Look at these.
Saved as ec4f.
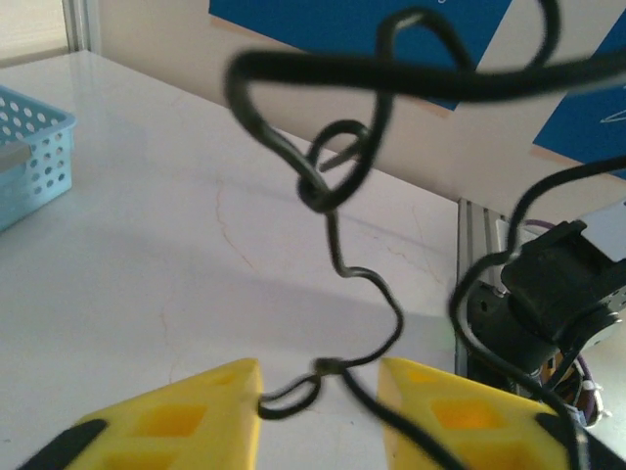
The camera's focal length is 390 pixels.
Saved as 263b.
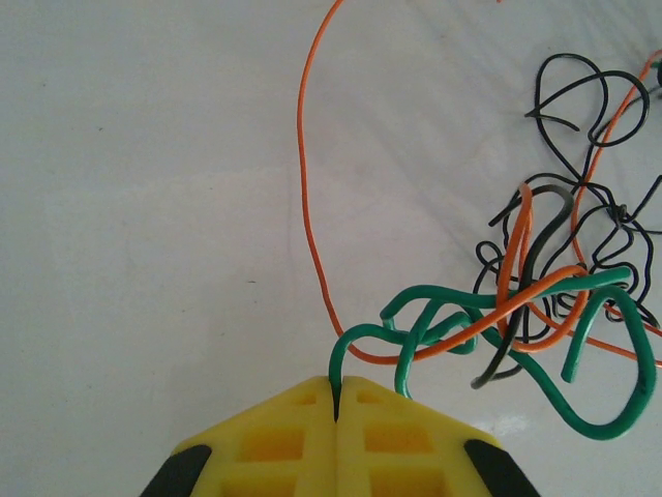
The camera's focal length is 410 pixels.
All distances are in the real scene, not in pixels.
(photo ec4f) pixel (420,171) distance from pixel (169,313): 471 mm
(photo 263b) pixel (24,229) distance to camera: 140 mm
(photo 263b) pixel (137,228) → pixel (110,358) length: 47 mm
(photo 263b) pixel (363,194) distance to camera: 167 mm
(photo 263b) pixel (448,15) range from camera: 186 mm
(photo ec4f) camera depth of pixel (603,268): 287 mm
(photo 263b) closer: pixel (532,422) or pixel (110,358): pixel (110,358)
